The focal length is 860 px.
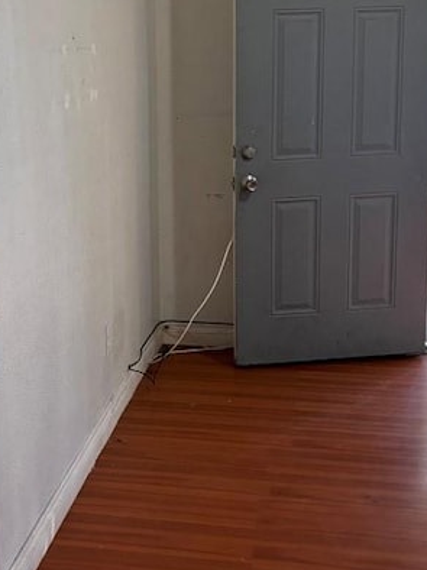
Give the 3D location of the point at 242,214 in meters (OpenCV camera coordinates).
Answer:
(0.12, -0.31, 3.79)

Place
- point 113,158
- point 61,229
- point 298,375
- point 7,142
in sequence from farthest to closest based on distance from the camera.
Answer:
point 298,375 → point 113,158 → point 61,229 → point 7,142

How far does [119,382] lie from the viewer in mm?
3444

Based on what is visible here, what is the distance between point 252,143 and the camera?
12.2 ft

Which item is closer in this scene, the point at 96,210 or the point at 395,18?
the point at 96,210

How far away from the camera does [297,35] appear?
11.9ft

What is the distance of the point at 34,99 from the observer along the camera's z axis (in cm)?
229

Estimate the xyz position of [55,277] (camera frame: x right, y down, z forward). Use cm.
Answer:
(-47, -2, 254)

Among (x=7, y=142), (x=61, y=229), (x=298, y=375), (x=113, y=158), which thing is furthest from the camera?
(x=298, y=375)

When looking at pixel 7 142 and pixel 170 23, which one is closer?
pixel 7 142

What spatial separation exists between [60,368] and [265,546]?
2.62 ft

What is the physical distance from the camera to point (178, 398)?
3618 millimetres

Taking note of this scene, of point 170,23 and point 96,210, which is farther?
point 170,23

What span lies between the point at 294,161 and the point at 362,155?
30 cm

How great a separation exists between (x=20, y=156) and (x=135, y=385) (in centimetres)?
169

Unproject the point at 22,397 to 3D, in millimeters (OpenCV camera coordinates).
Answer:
(-515, 301, 2295)

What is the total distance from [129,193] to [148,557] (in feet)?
5.06

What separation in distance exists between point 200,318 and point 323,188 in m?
0.90

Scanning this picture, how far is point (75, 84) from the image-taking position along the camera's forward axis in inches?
106

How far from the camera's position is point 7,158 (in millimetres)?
2104

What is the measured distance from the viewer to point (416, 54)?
372 cm

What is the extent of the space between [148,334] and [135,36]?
1360 mm

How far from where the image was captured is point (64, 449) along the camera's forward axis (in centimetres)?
271
